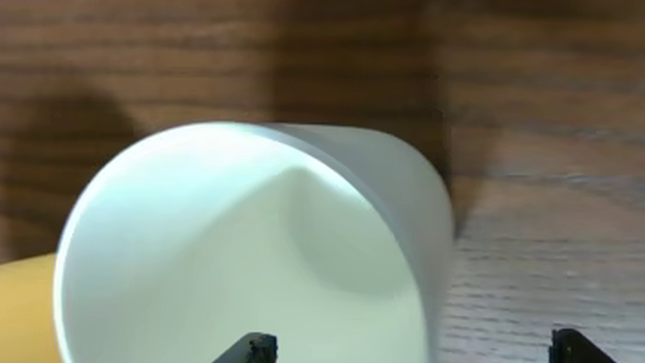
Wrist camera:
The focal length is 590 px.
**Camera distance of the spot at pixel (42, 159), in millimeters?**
About 230 mm from the camera.

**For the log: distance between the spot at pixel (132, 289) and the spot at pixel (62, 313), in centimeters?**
Around 1.6 cm.

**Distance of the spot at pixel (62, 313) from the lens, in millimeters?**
119 mm, roughly.

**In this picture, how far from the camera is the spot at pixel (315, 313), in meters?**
Maybe 0.179 m.

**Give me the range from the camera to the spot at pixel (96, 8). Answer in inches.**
The camera is 8.2 in from the spot at pixel (96, 8).

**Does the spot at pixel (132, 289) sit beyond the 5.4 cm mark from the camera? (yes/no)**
yes

